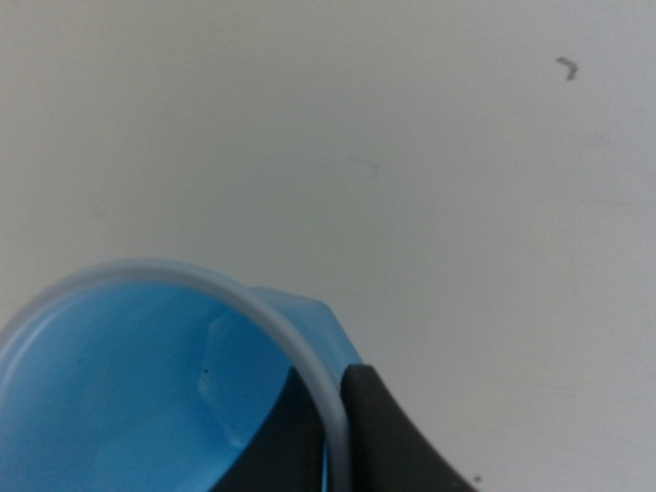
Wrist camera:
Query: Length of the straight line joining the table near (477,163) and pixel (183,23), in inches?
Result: Roughly 6.6 inches.
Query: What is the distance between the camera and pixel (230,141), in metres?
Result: It's 0.311 metres away.
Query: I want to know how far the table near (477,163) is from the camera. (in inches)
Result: It's about 12.0 inches away.
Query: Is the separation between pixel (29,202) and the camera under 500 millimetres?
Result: Yes.
